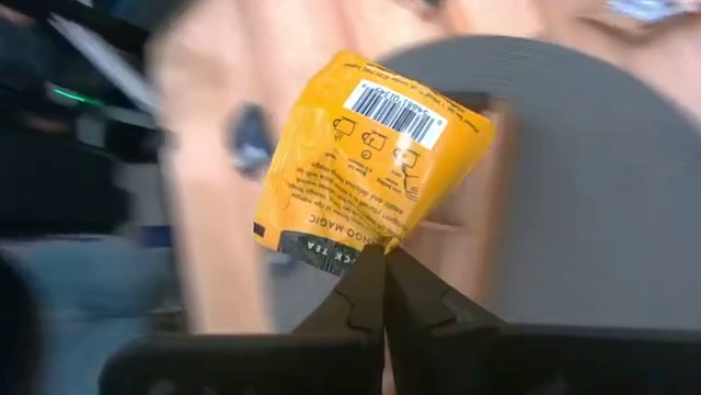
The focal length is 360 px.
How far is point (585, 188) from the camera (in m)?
0.224
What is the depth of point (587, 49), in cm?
22.8
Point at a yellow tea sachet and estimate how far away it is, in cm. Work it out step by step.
Pixel: (367, 165)
Opposite edges: (324, 272), (412, 80)
Size in the image = √((412 - 324)² + (272 - 80)²) = 211 px
Actual size ≈ 6.8 cm
Distance from the camera = focal length × actual size / size in the image = 360 × 6.8 / 211 = 11.6 cm
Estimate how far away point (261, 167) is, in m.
0.398
